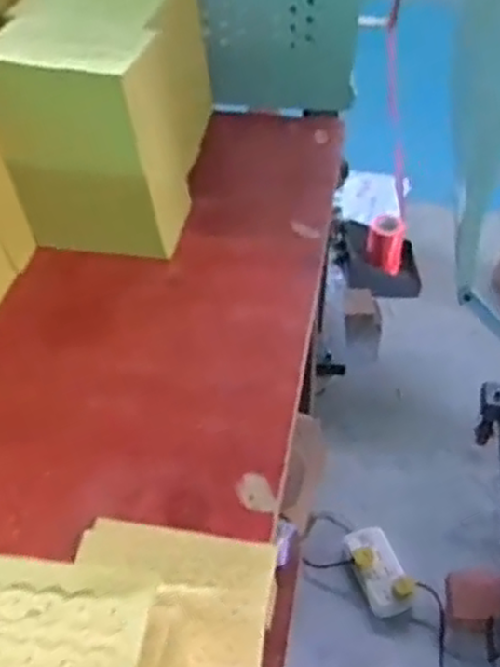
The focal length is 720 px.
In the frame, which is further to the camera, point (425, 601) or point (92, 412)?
point (425, 601)

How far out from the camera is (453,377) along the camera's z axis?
190.3cm

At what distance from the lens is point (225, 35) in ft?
3.67

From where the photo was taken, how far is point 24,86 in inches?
30.69

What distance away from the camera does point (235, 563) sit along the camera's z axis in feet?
1.88

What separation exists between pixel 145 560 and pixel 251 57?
31.74 inches

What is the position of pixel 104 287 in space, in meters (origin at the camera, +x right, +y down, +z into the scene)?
(-0.163, -0.048, 0.845)

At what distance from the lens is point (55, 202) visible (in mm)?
865

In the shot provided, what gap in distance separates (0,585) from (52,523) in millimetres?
231

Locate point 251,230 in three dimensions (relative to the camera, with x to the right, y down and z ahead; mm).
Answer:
(4, -124, 934)

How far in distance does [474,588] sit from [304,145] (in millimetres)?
904

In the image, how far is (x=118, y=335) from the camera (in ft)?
2.57

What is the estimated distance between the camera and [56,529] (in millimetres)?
618

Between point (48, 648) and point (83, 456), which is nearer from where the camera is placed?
point (48, 648)

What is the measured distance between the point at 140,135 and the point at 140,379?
251 millimetres

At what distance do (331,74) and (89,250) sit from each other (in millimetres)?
491

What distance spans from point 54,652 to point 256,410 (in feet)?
1.23

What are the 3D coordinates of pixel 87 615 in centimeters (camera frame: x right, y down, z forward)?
(-8.8, 15.3, 37.9)

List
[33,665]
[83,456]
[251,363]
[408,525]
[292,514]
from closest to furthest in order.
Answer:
1. [33,665]
2. [83,456]
3. [251,363]
4. [292,514]
5. [408,525]

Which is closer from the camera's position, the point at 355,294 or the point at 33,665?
the point at 33,665

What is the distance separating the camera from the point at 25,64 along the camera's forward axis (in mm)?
761

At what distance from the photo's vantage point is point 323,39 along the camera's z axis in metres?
1.09

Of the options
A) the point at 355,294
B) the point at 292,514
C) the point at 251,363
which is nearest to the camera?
the point at 251,363
